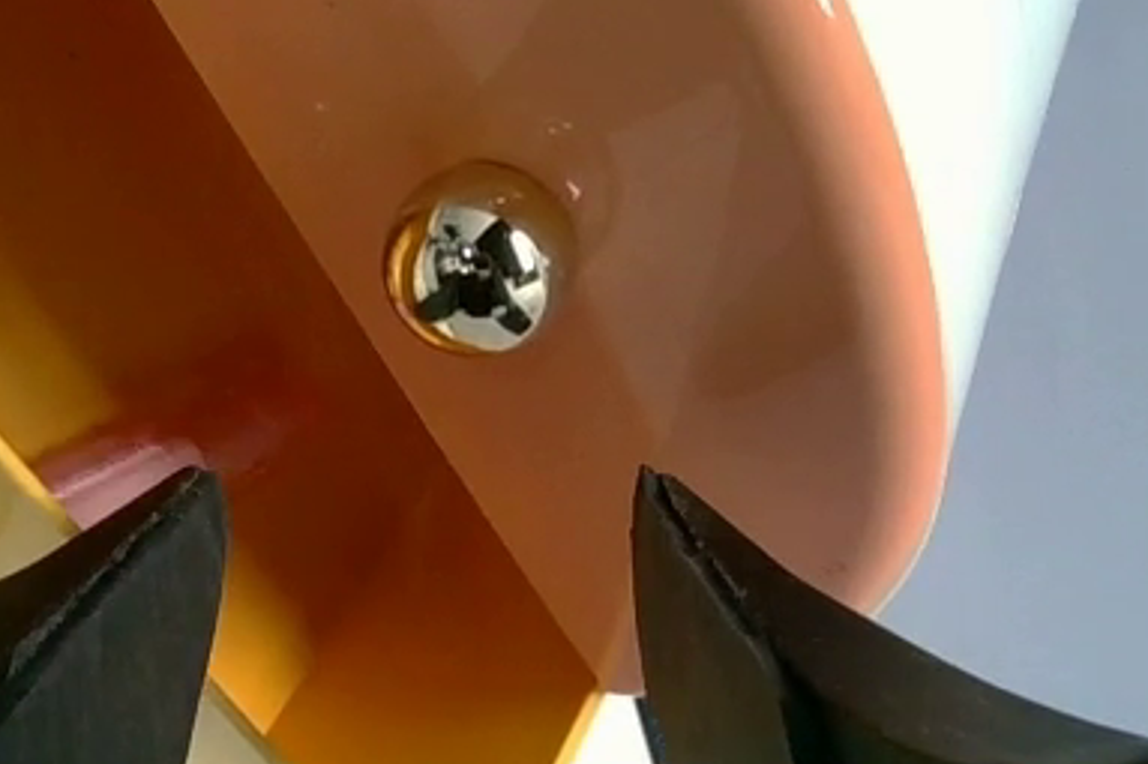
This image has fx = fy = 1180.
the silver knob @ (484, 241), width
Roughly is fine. Looks like 2 cm.
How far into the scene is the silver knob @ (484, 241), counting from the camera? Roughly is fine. Close to 13 cm.
